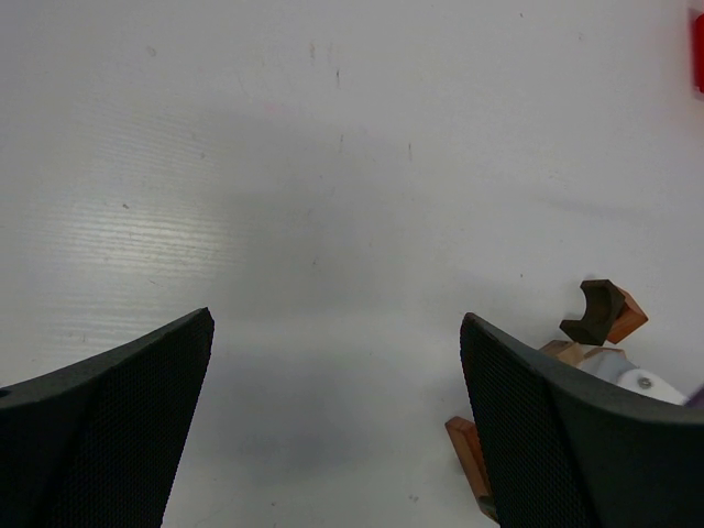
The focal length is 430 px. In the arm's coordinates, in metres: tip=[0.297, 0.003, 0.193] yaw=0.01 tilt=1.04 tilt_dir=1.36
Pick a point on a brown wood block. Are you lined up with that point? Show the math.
Brown wood block: at (631, 318)
Spot straight below the gripper: (257, 317)
Gap right in the image ≈ 0.368 m
Gap up in the image ≈ 0.002 m
Image right, in the arm's axes = (cos(yaw), sin(yaw)) = (cos(0.01), sin(0.01)) = (1.000, 0.010)
Image up, in the arm's axes = (-sin(yaw), cos(yaw)) = (-0.010, 1.000)
Move = gap right × image right + gap up × image up = 0.368 × (1.000, 0.010) + 0.002 × (-0.010, 1.000) = (0.368, 0.006) m
New position = tip + move = (0.297, 0.003) + (0.368, 0.006) = (0.665, 0.009) m
Distance to move = √(0.368² + 0.006²) = 0.368 m
Lined up (within 0.02 m)? 0.368 ≥ 0.02, so no
